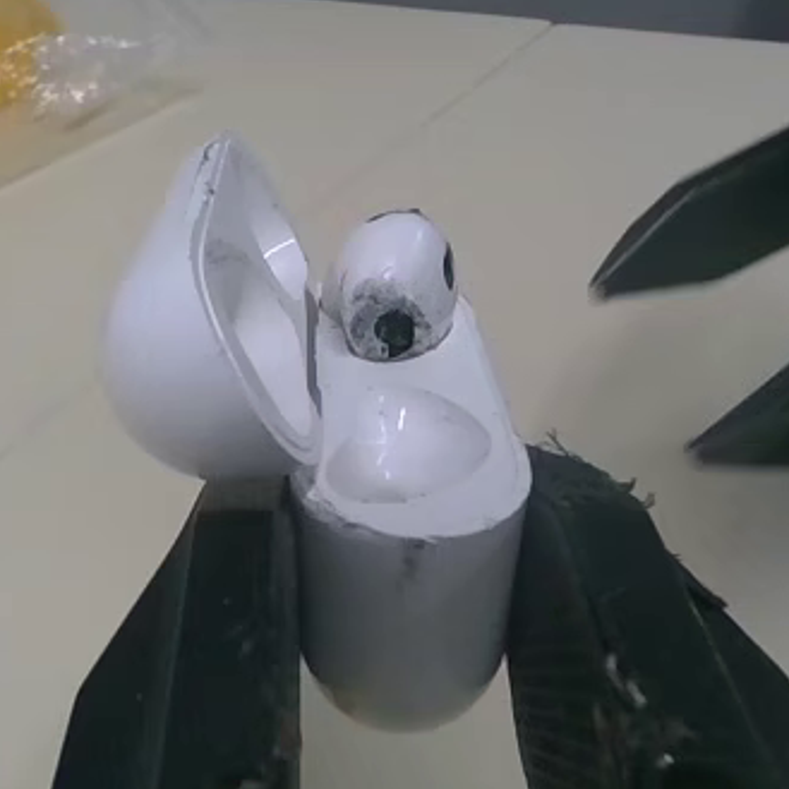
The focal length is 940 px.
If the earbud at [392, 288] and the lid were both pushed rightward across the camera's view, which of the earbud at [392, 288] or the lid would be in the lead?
the earbud
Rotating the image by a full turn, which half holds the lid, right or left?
left
